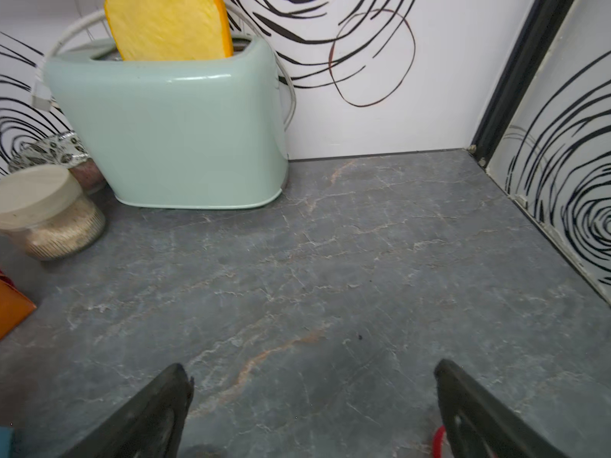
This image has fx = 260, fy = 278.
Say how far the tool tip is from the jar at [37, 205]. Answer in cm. I estimate 31.9 cm.
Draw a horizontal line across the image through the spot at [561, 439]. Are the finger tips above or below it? The finger tips appear above the spot at [561, 439] in the image.
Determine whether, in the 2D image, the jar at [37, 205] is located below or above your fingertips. The jar at [37, 205] appears above the fingertips in the 2D image.
